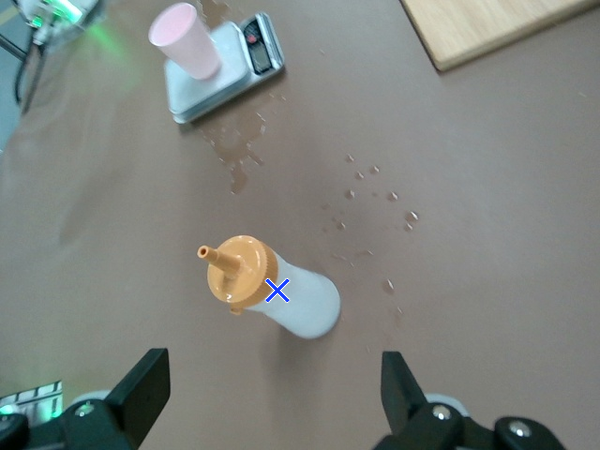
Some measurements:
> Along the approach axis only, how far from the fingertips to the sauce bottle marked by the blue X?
Approximately 11.7 centimeters
